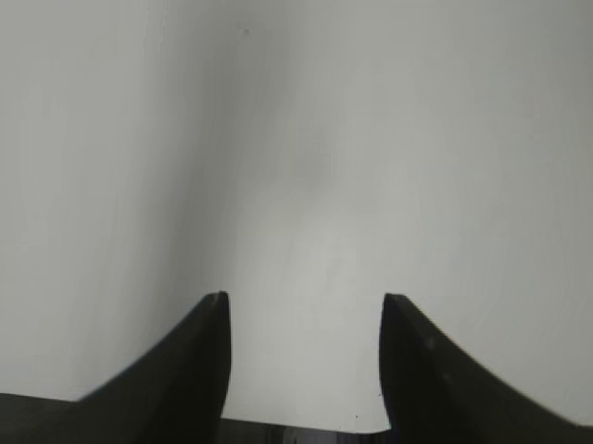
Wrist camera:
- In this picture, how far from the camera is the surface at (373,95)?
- 28.9 centimeters
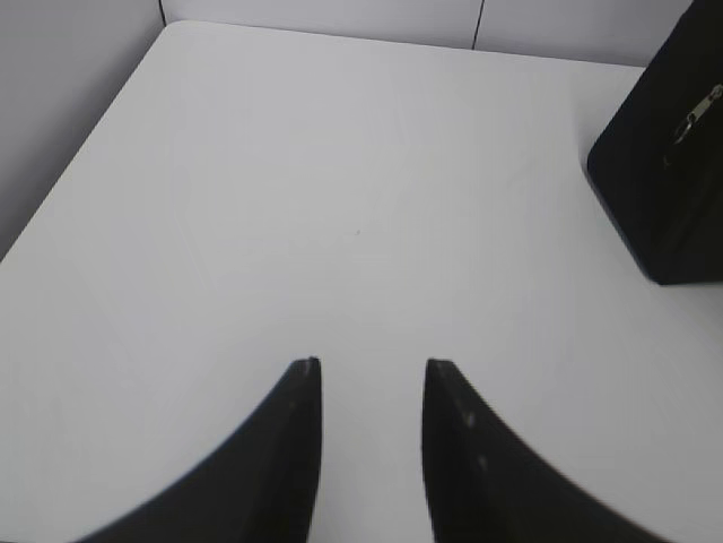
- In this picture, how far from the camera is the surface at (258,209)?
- 48.7 centimeters
